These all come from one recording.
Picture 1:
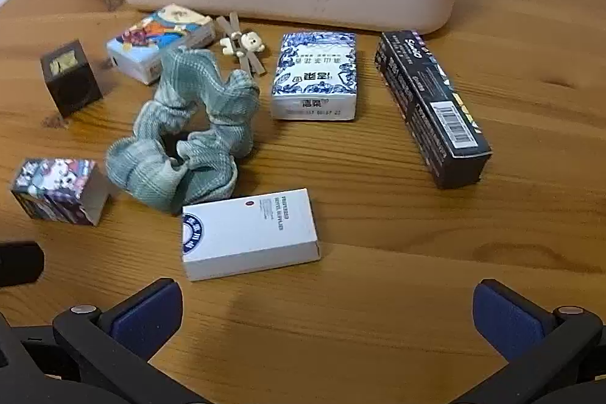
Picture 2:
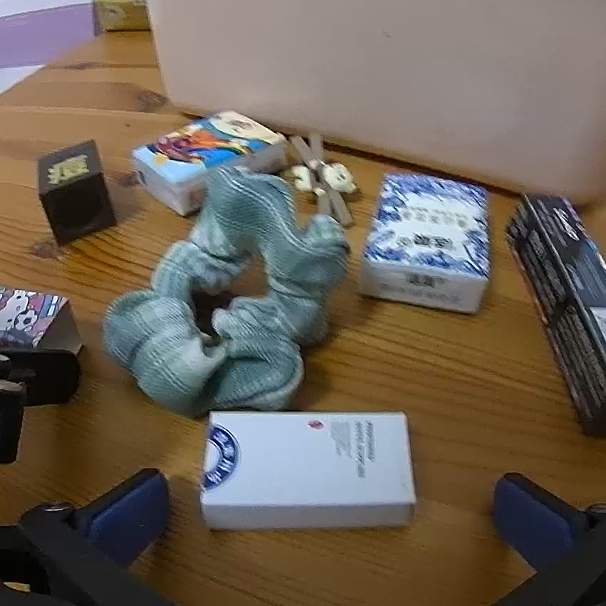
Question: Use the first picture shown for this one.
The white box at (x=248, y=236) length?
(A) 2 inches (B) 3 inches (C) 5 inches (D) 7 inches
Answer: (A)

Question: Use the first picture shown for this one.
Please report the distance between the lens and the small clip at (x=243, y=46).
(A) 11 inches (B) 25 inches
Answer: (A)

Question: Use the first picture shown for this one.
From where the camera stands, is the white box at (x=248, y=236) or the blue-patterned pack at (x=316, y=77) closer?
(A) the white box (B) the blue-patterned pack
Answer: (A)

